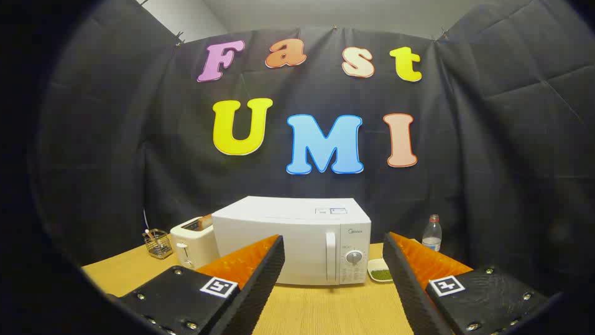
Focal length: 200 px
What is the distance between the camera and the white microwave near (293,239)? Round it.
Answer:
17 inches
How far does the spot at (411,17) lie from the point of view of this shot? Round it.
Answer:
33 inches
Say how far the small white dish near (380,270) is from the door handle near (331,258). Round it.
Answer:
8 inches
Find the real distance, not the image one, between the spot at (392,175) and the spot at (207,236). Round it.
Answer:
31 inches
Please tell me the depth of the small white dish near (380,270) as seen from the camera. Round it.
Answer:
19 inches
